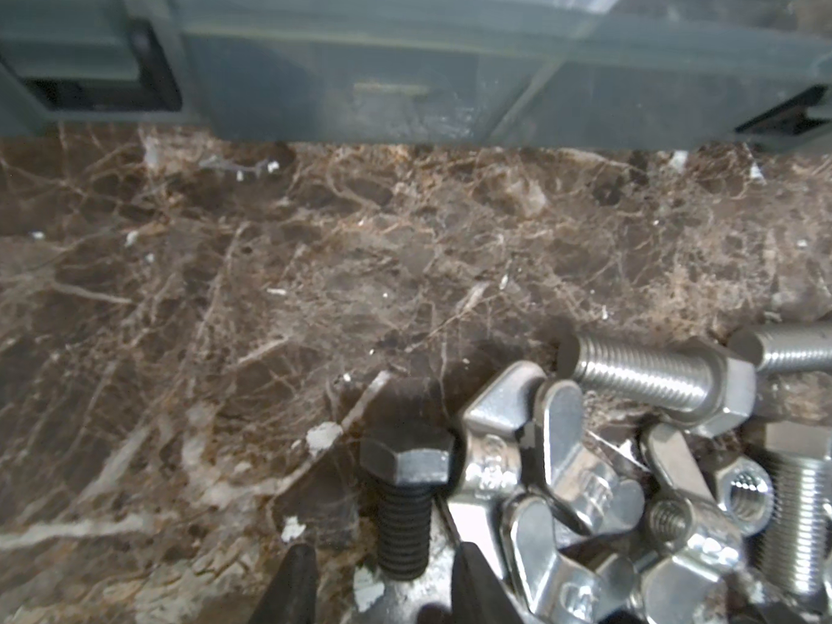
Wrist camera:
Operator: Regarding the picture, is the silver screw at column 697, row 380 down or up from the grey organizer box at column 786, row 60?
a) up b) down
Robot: b) down
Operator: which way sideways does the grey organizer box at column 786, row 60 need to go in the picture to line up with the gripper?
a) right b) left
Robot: b) left
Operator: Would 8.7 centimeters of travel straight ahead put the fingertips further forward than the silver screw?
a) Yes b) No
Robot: a) Yes
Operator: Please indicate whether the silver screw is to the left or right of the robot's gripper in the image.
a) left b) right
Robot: b) right
